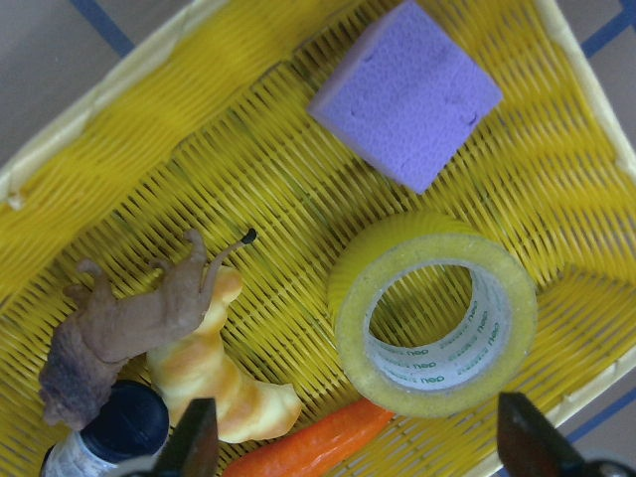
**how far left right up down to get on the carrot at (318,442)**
0.014 metres to the left and 0.083 metres down should do it.

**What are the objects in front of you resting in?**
A yellow woven basket

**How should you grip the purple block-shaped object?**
Gently, as it may squash

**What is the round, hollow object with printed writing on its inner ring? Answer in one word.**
Tape

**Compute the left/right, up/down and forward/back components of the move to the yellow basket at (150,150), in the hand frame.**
Move 0.098 metres to the left, 0.096 metres up and 0.083 metres forward.

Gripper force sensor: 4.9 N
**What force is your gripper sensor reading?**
My gripper force sensor reads 4.9 N.

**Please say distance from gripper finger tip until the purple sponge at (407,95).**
0.125 metres.

